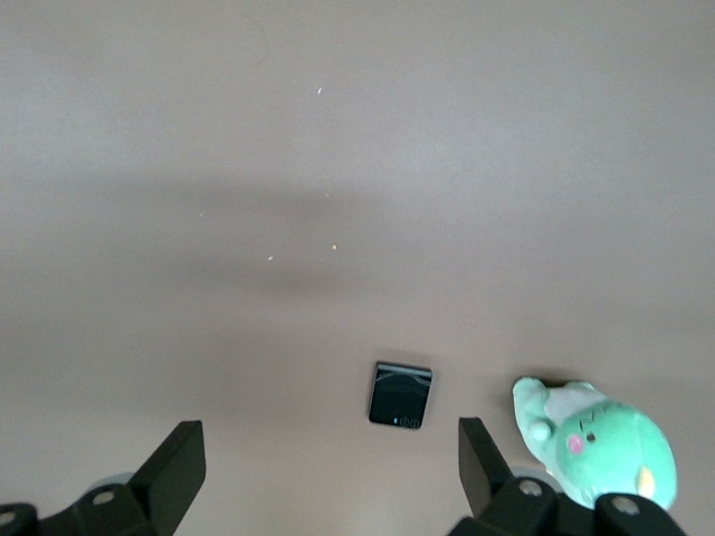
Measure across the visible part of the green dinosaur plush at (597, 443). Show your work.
Real size ≈ 14.5 cm
Edge pixels: (525, 442), (668, 444)
Apparent size = √((668 - 525)² + (444 - 442)²) = 143 px
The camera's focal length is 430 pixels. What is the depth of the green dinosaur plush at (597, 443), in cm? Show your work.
Depth = focal length × real size / apparent size = 430 × 14.5 / 143 = 43.6 cm
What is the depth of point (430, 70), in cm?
48.0
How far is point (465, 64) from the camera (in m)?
0.477
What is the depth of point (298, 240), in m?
0.527
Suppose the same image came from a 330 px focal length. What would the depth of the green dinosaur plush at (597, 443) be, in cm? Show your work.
Depth = focal length × real size / apparent size = 330 × 14.5 / 143 = 33.5 cm
